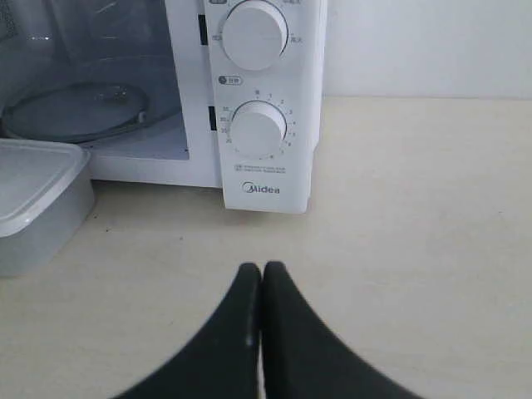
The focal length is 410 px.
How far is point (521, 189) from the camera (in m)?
0.427
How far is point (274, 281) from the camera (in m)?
0.102
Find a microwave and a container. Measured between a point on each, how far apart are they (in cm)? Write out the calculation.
Microwave: at (266, 83), depth ≈ 31.2 cm
Container: at (37, 191), depth ≈ 35.2 cm
Gap across the image ≈ 21.1 cm
Depth gap = 35.2 - 31.2 = 4.0 cm
Straight-line distance = sqrt(gap across the image^2 + depth gap^2) = sqrt(21.1^2 + 4.0^2) = 21.5 cm
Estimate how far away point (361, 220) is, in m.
0.398
